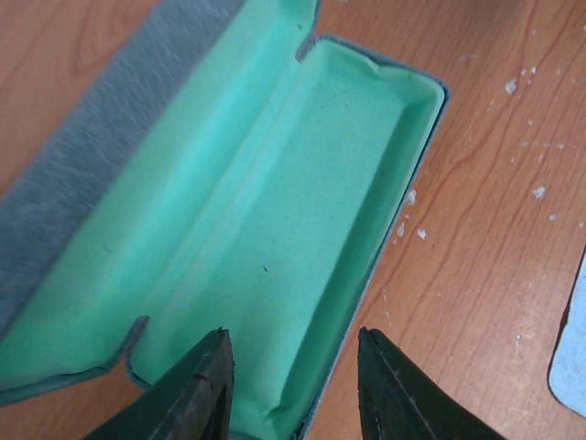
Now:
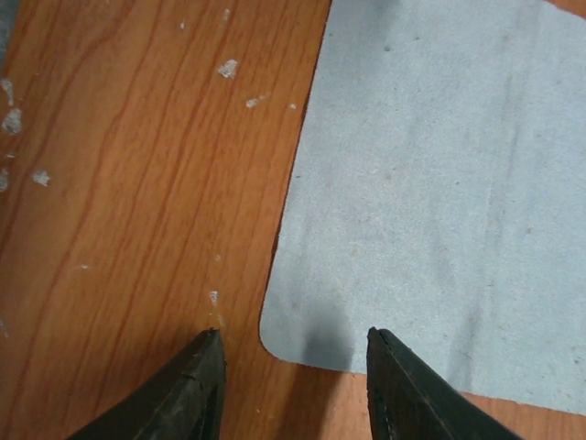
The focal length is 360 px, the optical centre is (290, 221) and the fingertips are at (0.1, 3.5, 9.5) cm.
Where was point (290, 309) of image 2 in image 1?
[572, 370]
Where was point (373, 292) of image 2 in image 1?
out of view
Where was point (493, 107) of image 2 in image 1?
out of view
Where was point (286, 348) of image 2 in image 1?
[569, 398]
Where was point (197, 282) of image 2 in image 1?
[507, 326]
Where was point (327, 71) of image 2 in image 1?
out of view
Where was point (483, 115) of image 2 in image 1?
out of view
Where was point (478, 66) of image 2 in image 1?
out of view
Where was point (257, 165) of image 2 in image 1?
[554, 258]
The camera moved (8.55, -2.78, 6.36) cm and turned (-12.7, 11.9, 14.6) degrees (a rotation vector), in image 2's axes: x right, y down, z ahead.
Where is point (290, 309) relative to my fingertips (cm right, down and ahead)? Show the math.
Match in image 1: (572, 370)
Lens distortion: small
With the camera's turn undone = (572, 370) rotated by (12.7, -11.9, -14.6) degrees = (473, 218)
Parallax in x = 473 - 290 = 183 px
Pixels from centre = 473 - 290 = 183 px
Depth = (focal length × move right - pixels from centre × move ahead) / parallax = (360 × 8.55 - 183 × 6.36) / 183 = (3078 - 1163.88) / 183 = 1914.12 / 183 = 10.5 cm
Right of the camera = (x - centre x) × depth / focal length = (290 - 290) × 10.5 / 360 = 0.0 cm
Down from the camera = (y - centre y) × depth / focal length = (309 - 221) × 10.5 / 360 = 2.6 cm
From the fingertips = (right, down, depth) - fingertips = (0.0, 2.6, 10.5) - (0.1, 3.5, 9.5) = (-0.1, -0.9, 1.0) cm
Between the fingers? maybe
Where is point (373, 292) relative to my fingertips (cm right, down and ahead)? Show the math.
Match in image 1: out of view, so can't triangulate
Depth by eye ≈ 10.8 cm
Right of the camera = (x - centre x) × depth / focal length = (373 - 290) × 10.8 / 360 = 2.5 cm
Down from the camera = (y - centre y) × depth / focal length = (292 - 221) × 10.8 / 360 = 2.1 cm
From the fingertips = (right, down, depth) - fingertips = (2.5, 2.1, 10.8) - (0.1, 3.5, 9.5) = (2.4, -1.4, 1.3) cm
Between the fingers? no
